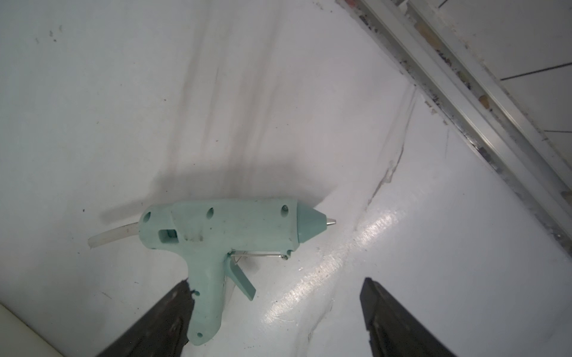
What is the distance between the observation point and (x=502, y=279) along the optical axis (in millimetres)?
171

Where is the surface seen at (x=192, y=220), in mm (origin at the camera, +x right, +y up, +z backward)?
(-68, -31, -159)

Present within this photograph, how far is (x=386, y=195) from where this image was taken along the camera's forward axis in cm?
17.1

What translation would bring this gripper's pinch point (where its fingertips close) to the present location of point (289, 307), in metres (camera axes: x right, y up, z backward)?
(0.011, -0.075, -0.113)

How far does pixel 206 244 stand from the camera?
15.6 centimetres

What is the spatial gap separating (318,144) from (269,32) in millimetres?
92

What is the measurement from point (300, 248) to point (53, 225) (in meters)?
0.291

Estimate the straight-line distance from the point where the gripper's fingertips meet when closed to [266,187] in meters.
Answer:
0.100

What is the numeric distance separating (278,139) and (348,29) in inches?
3.69

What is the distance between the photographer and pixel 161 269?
0.734ft

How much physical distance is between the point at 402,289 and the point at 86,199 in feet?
1.110

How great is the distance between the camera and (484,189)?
6.25 inches

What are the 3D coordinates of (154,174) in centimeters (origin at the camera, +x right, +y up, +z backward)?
(-12.4, 0.4, -20.0)

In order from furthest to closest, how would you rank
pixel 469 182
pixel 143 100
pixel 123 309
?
pixel 123 309 → pixel 143 100 → pixel 469 182

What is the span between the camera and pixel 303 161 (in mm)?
175

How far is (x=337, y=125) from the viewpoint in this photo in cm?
16.5

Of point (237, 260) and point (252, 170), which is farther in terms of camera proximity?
point (237, 260)

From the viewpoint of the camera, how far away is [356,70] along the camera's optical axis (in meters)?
0.155

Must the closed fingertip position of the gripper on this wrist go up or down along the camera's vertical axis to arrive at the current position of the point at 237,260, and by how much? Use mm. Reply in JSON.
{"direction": "down", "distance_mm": 28}

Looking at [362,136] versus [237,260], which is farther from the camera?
[237,260]

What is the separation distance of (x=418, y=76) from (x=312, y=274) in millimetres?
181

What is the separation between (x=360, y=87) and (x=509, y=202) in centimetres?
14.5

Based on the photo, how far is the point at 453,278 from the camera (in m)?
0.177

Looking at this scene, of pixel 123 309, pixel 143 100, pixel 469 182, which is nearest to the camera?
pixel 469 182

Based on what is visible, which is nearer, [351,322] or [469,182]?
[469,182]

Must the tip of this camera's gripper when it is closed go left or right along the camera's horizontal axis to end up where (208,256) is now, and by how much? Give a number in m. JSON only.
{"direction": "left", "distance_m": 0.057}

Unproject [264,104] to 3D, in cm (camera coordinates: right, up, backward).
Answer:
(-1.2, 5.9, -17.0)
